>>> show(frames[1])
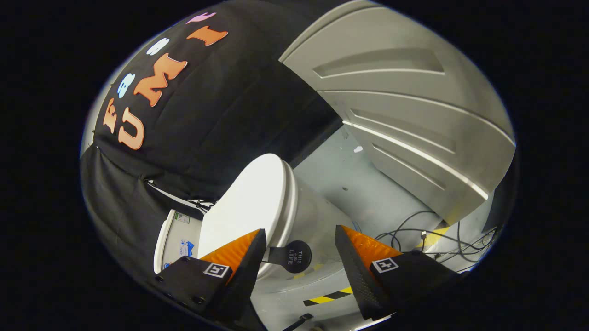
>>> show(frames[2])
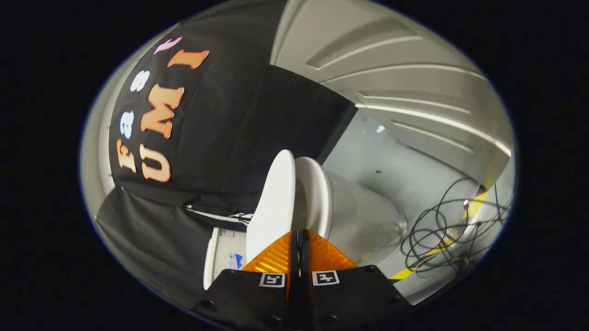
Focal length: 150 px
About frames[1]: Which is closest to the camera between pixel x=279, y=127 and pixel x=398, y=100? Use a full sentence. Weighing pixel x=279, y=127 against pixel x=398, y=100 for camera distance, the nearer is pixel x=398, y=100.
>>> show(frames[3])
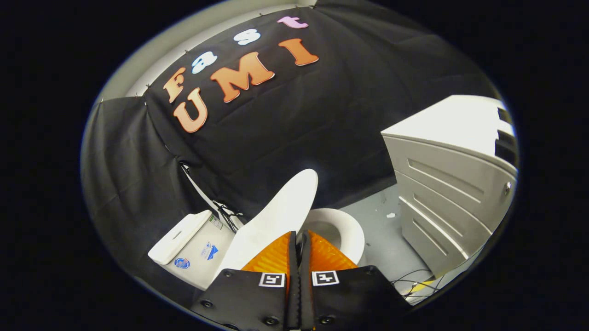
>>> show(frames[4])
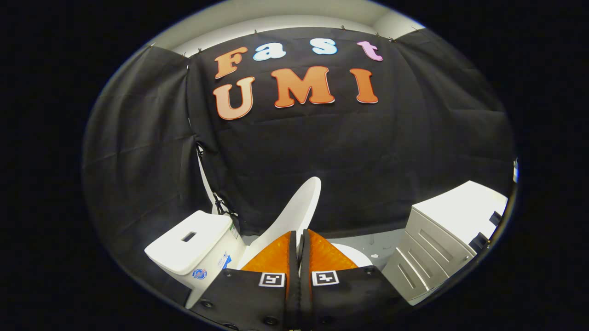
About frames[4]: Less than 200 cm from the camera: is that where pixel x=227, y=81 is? Yes.
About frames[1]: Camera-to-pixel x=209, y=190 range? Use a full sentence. The z-distance from the camera to pixel x=209, y=190 is 137.1 cm.
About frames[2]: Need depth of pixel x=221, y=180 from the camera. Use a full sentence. Pixel x=221, y=180 lies at roughly 126.9 cm from the camera.
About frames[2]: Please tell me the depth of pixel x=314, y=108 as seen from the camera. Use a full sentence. As far as I can tell, pixel x=314, y=108 is 111.2 cm from the camera.
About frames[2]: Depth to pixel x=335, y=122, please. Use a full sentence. The distance from the camera to pixel x=335, y=122 is 127.4 cm.
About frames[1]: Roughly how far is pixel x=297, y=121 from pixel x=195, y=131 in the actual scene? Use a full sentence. The estimated distance from pixel x=195, y=131 to pixel x=297, y=121 is 83.8 cm.
